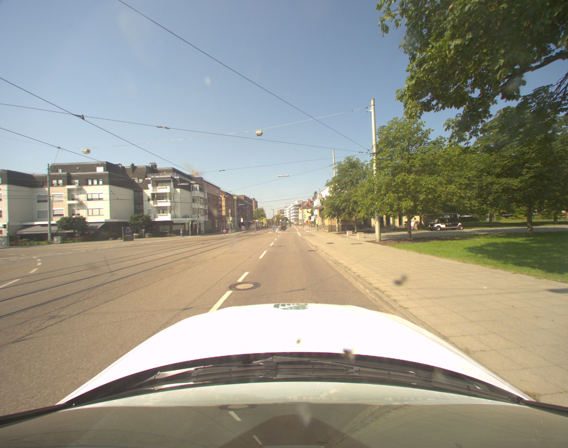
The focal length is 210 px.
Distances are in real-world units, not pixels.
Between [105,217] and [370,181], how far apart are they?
4620cm

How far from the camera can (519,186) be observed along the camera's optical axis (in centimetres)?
1472

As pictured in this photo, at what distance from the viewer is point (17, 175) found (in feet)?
121

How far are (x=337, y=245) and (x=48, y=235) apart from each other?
142 ft

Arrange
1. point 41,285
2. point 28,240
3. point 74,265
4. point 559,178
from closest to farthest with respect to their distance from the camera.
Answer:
1. point 41,285
2. point 74,265
3. point 559,178
4. point 28,240

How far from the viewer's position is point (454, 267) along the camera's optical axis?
5973 millimetres

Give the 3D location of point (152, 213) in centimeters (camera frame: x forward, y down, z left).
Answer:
(4481, -185, 2856)

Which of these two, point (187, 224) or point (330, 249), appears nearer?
point (330, 249)

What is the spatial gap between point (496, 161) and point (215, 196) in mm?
63215

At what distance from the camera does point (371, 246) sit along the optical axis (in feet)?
40.4

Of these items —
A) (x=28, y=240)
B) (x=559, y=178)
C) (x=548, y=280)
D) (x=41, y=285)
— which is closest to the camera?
(x=548, y=280)

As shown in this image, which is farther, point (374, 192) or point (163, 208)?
point (163, 208)

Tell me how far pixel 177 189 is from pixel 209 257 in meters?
39.7

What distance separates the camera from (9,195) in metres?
35.9

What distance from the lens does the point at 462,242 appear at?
10.9 m

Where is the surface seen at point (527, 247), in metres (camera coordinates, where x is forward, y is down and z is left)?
(8.44, 0.96, -9.49)

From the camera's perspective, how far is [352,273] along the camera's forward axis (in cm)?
608

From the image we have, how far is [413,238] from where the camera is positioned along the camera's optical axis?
54.0ft

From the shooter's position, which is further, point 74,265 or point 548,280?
point 74,265

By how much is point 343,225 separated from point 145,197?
135ft

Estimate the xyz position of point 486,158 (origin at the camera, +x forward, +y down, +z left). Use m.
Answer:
(15.46, -4.58, -14.46)

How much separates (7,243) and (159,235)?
19.7 metres

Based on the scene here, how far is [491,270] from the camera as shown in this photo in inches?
209
